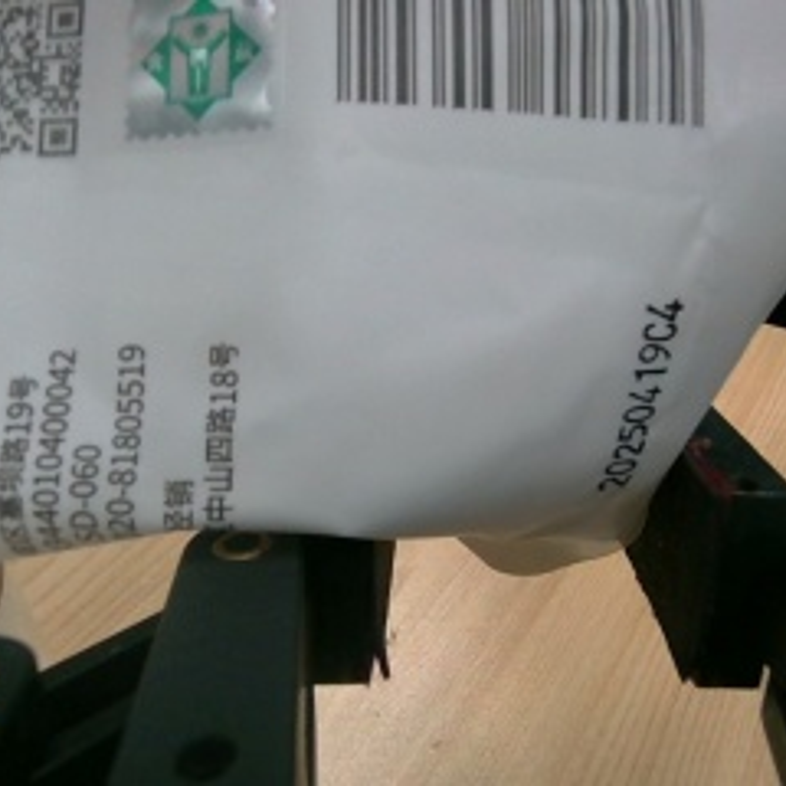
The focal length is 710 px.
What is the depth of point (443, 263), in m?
0.061
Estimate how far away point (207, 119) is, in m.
0.061
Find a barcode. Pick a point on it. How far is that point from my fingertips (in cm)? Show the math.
Where the fingertips would meet: pixel (500, 440), depth ≈ 11.4 cm
Barcode: pixel (561, 57), depth ≈ 6.1 cm
Ahead = object depth - fingertip depth = 6.1 - 11.4 = -5.3 cm
Right of the fingertips ≈ 0.1 cm
Down from the fingertips ≈ -3.7 cm
Distance = sqrt(ahead^2 + right^2 + down^2) = sqrt((-5.3)^2 + 0.1^2 + (-3.7)^2) = 6.5 cm
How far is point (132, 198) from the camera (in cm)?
6.1
